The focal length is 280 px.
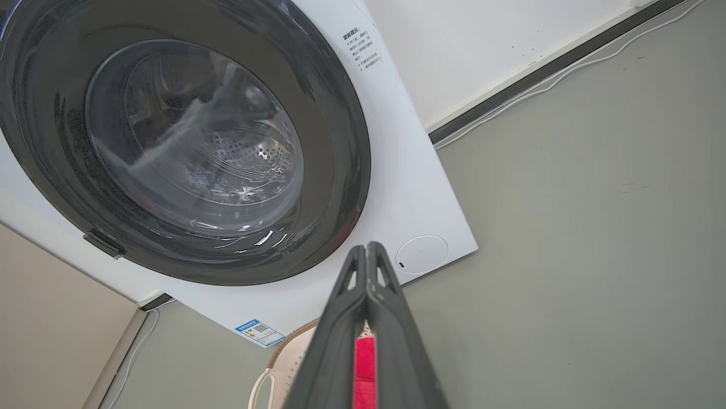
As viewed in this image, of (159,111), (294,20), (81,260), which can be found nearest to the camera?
(294,20)

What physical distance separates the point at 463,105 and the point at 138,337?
190.9 cm

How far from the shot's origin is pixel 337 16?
1.164 ft

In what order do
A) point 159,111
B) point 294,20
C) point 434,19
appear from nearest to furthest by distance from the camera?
point 294,20 < point 159,111 < point 434,19

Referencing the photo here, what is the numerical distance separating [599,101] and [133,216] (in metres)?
1.204

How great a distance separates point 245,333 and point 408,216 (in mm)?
544

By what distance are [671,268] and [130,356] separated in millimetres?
1965

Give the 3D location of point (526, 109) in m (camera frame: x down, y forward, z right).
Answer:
(-0.417, 0.965, 0.572)

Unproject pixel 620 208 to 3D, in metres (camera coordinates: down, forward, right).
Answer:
(-0.039, 0.552, 0.523)

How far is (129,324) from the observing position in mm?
1445

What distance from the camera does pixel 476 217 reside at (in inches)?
29.42

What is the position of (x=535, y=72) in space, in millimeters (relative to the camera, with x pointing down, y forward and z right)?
(-569, 1000, 631)

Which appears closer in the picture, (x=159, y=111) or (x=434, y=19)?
(x=159, y=111)

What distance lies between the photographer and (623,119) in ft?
2.320

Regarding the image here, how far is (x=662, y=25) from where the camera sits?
839 millimetres

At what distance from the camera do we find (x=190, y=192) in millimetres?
517

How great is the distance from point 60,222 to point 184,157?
25.7cm

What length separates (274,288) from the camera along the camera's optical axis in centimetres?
64.7

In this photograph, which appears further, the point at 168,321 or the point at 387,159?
the point at 168,321

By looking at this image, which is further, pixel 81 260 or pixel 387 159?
pixel 81 260

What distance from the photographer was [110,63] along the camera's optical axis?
351mm

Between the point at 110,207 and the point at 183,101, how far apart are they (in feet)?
0.740

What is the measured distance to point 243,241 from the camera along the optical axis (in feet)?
1.712
